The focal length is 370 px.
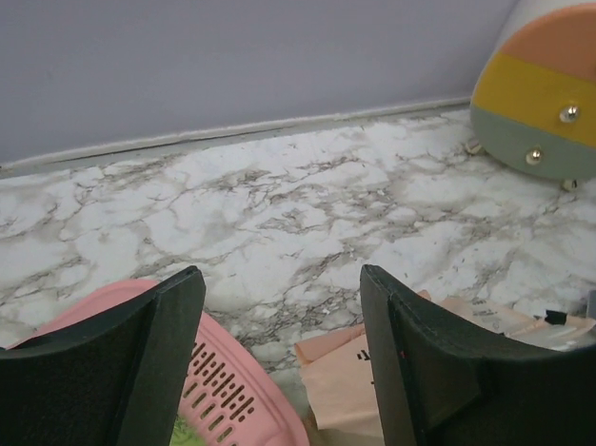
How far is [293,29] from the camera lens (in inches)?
20.37

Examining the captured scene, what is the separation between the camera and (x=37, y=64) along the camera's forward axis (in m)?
0.480

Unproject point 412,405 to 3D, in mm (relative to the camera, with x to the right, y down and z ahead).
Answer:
(26, 41, 83)

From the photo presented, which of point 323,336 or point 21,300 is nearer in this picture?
point 323,336

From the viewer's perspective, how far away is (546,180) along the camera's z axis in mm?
580

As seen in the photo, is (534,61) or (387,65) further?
(387,65)

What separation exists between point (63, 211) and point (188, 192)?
0.177m

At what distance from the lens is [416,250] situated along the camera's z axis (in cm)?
50.7

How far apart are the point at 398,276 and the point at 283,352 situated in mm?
177

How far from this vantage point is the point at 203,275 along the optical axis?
0.480m

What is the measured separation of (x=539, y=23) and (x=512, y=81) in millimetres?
71

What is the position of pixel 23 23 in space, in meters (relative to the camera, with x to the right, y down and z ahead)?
(-0.323, -0.235, 0.438)

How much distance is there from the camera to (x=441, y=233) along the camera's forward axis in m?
0.522

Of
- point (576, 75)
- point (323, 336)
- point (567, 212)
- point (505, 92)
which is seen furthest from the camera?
point (567, 212)

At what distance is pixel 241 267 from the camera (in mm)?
487

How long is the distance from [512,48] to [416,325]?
49.6 centimetres

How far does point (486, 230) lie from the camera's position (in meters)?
0.526

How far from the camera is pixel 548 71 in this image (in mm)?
449

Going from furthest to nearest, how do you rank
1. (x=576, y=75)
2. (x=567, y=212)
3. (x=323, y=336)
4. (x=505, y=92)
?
(x=567, y=212) → (x=505, y=92) → (x=576, y=75) → (x=323, y=336)

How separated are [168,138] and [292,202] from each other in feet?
0.785

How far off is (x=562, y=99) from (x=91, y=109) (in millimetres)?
641

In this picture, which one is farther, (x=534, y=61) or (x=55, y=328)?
(x=534, y=61)

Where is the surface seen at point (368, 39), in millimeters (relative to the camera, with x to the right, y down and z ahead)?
(106, -274, 556)
